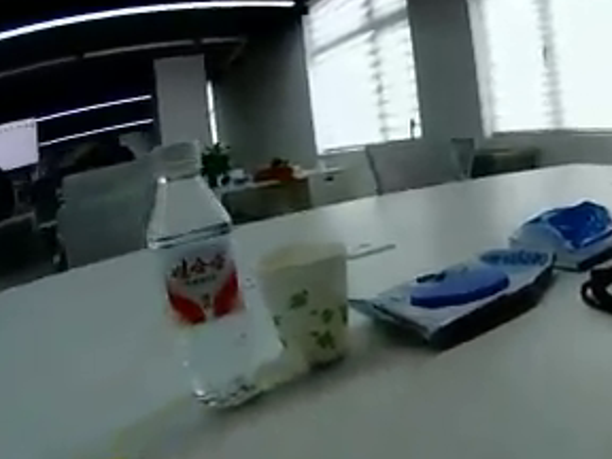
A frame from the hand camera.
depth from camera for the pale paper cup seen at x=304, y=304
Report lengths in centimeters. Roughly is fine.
Looks like 32 centimeters.
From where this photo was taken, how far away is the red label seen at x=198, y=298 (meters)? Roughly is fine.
I'd say 0.28 meters.
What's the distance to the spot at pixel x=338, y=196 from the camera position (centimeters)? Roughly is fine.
Estimated at 371 centimeters.
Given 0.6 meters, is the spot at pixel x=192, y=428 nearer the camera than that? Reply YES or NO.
YES
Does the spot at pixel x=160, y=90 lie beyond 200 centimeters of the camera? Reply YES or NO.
YES
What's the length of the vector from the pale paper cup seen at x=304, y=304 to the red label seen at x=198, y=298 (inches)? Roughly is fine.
Estimated: 3 inches.
